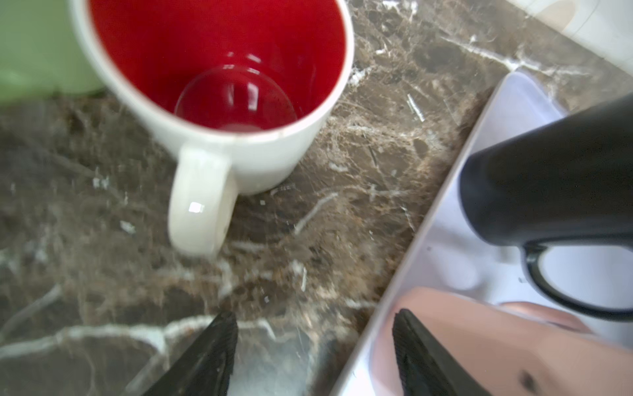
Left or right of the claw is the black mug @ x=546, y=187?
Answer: Right.
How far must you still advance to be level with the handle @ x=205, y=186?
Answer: Roughly 6 mm.
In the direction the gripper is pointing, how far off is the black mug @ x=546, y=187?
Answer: Roughly 69 mm.
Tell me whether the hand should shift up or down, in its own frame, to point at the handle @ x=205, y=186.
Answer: Up.
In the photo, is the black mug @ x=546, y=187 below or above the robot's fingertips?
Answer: Above.
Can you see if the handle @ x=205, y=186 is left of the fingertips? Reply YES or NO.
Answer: YES.
